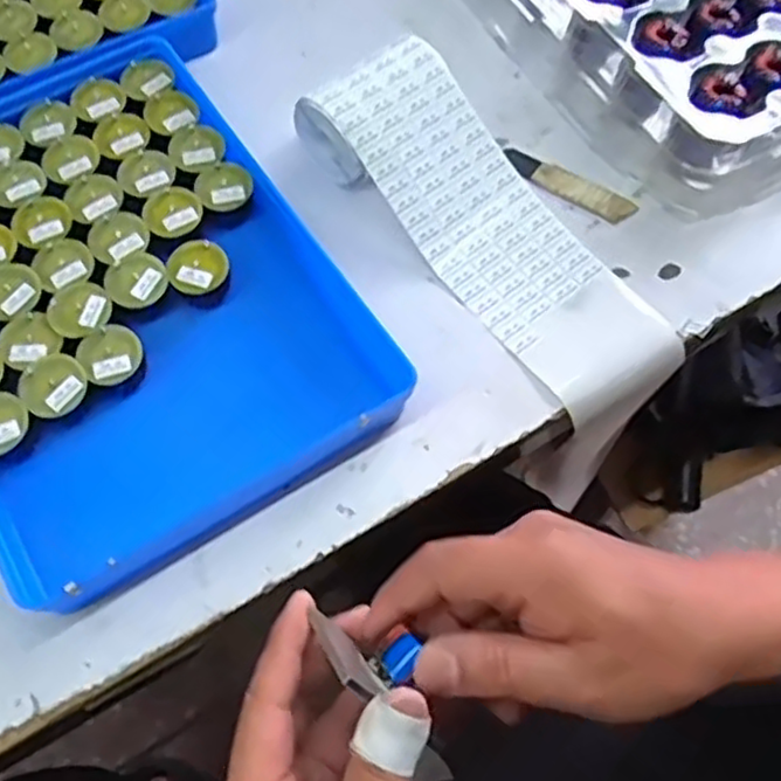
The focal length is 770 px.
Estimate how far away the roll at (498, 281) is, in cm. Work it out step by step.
Endpoints: (366, 59), (615, 431)
Actual size ≈ 28.4 cm
Apparent size = √((615 − 366)² + (431 − 59)²) = 448 px
Depth = focal length × actual size / apparent size = 770 × 28.4 / 448 = 48.8 cm
